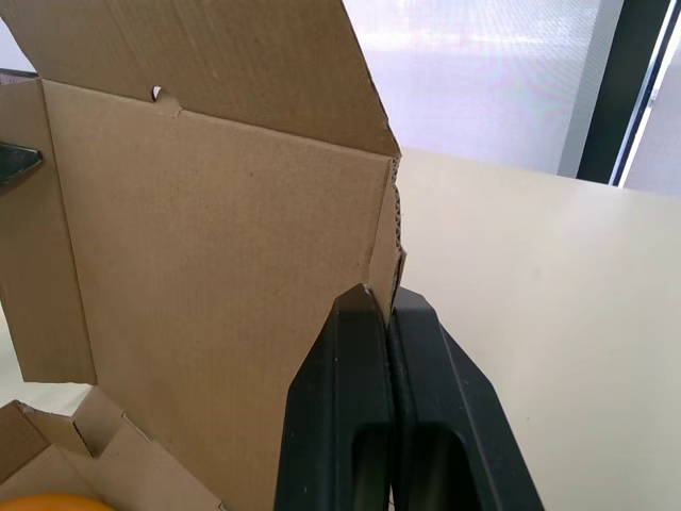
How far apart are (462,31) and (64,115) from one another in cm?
58.1

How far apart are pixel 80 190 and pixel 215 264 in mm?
97

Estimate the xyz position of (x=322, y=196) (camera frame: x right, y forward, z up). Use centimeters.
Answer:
(-0.4, 10.6, 1.6)

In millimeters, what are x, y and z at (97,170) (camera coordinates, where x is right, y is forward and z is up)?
(-103, 175, 37)

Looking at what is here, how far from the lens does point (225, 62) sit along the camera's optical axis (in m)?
0.105

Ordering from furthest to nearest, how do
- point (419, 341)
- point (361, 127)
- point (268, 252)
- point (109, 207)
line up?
point (109, 207)
point (268, 252)
point (361, 127)
point (419, 341)

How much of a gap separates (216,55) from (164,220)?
2.73 inches

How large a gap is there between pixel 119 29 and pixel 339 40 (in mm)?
88

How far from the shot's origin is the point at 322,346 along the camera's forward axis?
71 mm

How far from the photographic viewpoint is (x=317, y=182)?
0.105 metres

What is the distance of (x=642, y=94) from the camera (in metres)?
0.502

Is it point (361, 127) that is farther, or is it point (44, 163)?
point (44, 163)

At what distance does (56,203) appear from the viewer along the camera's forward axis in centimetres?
20.2

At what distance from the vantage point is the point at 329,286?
0.370 ft

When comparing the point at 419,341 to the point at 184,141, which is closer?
the point at 419,341

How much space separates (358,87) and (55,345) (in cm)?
23.4

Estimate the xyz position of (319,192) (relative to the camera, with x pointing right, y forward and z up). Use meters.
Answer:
(-0.005, 0.106, 0.017)

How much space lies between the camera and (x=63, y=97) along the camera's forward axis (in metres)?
0.175

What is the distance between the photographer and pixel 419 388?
0.062 m

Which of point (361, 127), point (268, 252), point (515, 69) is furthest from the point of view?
point (515, 69)

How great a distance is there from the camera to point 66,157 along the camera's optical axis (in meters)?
0.188

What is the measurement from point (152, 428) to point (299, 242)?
0.167 meters
